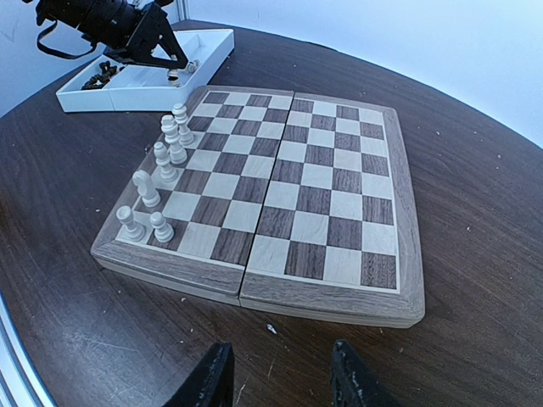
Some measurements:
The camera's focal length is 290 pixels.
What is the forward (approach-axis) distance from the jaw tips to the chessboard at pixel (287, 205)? 0.168 m more.
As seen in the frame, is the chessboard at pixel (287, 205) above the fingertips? Yes.
